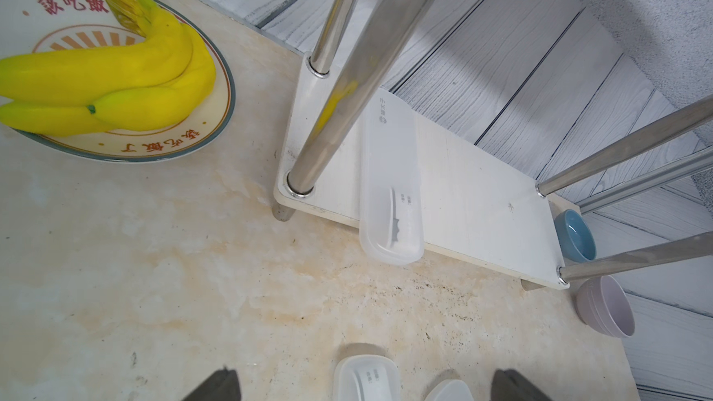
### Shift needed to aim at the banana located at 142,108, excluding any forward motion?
17.7 centimetres left and 6.5 centimetres up in the gripper frame.

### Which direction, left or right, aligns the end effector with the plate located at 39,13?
Going by the photo, left.

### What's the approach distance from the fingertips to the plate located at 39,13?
Something like 24.2 centimetres.

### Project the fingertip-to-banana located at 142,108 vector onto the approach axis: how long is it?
Close to 17.9 centimetres.

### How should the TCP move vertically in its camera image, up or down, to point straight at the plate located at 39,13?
Go up to aim at the plate located at 39,13.

